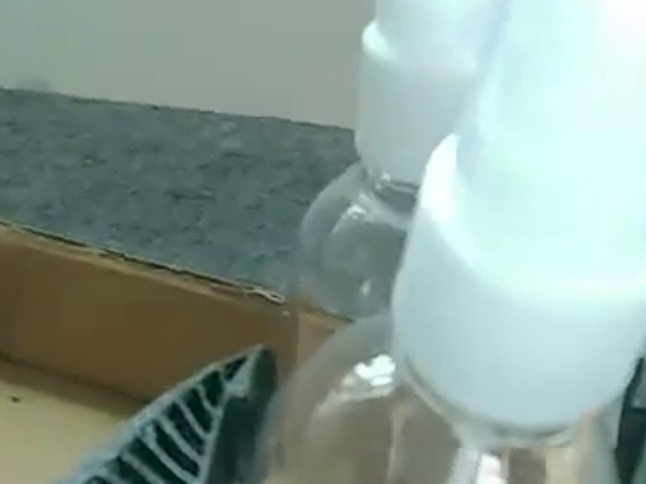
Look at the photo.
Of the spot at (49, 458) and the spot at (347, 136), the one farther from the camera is the spot at (347, 136).
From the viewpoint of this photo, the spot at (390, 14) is 10cm away.
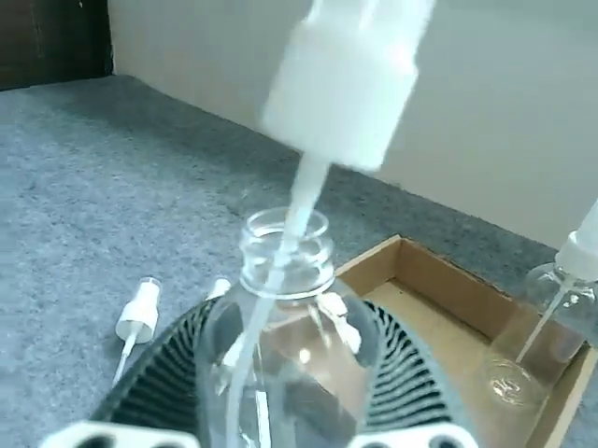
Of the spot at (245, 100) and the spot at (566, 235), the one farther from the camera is the spot at (245, 100).
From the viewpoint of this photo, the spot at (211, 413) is 9cm away.
